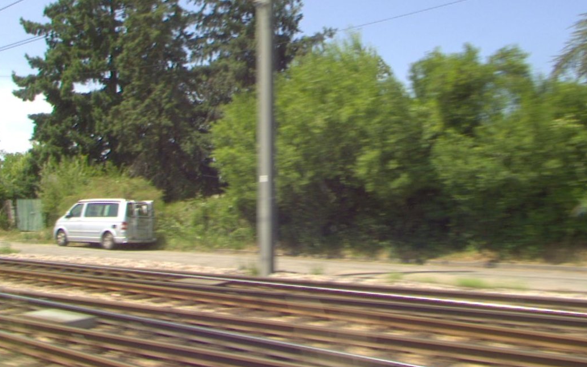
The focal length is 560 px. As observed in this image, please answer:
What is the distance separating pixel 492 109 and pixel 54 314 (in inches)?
525

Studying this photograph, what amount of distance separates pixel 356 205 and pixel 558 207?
6727 mm

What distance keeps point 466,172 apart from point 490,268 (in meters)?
2.66

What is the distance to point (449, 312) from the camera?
310 inches

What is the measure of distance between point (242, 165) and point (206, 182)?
18206 millimetres

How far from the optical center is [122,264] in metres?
14.6

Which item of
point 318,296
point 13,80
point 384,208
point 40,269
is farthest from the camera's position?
point 13,80

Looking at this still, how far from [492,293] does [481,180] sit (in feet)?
21.5

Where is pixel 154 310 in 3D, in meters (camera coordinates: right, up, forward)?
(-2.01, -1.78, 7.96)

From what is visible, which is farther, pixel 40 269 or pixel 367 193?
pixel 367 193

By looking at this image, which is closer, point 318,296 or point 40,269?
point 318,296

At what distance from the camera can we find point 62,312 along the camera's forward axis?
24.9 feet

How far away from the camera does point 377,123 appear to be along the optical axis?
55.5 feet

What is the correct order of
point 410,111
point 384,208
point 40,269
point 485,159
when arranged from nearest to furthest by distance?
point 40,269 < point 485,159 < point 410,111 < point 384,208

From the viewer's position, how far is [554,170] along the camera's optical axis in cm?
1538

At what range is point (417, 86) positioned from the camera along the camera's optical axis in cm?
1888

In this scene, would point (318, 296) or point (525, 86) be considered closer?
point (318, 296)

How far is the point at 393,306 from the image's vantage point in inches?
326

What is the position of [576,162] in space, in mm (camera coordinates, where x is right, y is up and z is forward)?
(7717, 536, 15563)

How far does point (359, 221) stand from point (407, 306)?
1125cm

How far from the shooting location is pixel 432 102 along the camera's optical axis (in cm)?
1827

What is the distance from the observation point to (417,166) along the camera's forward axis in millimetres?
17201

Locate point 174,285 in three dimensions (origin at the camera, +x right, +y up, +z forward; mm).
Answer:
(-2264, -1867, 10471)
